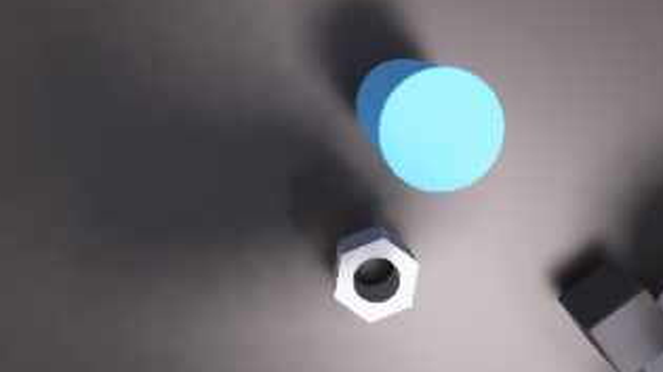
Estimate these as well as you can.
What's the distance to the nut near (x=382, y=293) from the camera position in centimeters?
19.7
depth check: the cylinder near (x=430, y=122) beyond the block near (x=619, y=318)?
No.
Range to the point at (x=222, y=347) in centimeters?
20.7
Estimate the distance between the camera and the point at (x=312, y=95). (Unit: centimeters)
18.5
